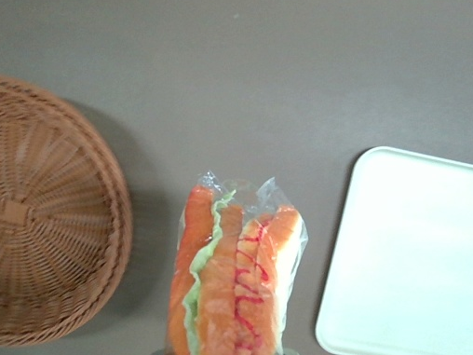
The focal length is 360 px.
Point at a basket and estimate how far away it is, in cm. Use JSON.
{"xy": [43, 206], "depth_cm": 41.8}
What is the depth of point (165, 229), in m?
0.441
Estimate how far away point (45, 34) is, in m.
0.404
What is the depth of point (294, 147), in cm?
42.9
